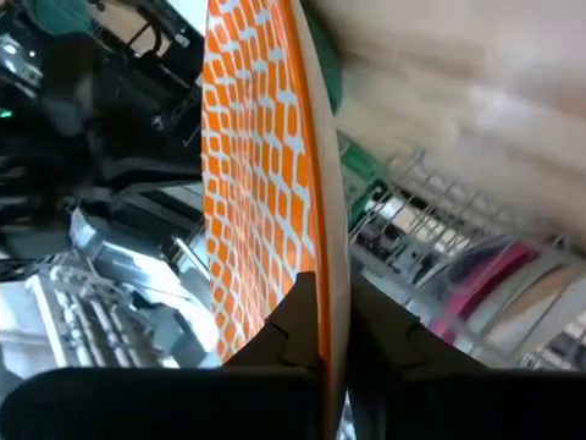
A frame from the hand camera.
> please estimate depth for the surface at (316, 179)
0.07 m
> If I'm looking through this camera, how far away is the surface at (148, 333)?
4.00 m
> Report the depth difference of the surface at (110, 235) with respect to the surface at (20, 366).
2.29 m
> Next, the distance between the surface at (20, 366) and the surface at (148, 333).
1.29 m
